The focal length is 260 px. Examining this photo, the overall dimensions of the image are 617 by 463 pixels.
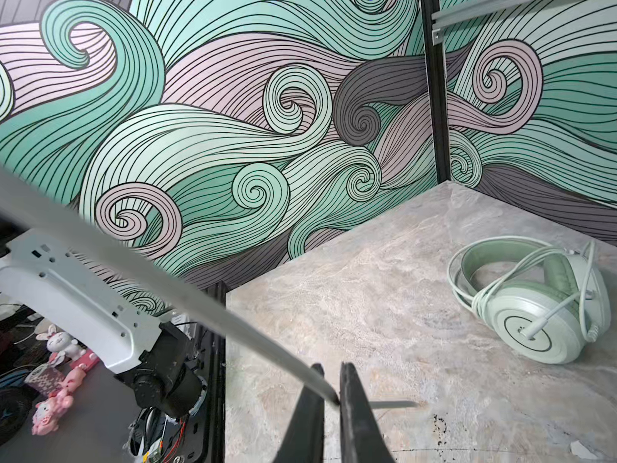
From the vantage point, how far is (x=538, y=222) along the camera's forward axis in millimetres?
508

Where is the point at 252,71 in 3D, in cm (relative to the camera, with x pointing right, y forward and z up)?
(-11.9, 57.9, 32.8)

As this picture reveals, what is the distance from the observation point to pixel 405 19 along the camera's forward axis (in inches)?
23.75

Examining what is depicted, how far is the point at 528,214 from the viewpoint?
535mm

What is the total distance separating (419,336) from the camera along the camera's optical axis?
0.420m

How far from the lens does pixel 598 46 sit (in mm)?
353

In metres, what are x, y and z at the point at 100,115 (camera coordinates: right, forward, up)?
(-0.408, 0.551, 0.215)

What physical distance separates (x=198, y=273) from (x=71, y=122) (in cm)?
39.6

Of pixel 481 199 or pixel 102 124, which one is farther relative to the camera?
pixel 481 199

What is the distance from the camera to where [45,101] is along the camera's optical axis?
1.719 feet

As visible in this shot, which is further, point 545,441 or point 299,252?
point 299,252

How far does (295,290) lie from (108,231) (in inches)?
17.72

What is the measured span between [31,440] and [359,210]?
33.38 inches

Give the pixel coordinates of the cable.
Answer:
(230, 334)

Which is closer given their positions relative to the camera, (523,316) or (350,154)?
(523,316)

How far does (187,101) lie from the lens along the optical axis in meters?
0.574

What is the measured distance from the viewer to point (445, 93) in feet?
2.207

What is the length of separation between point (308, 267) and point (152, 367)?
368 mm
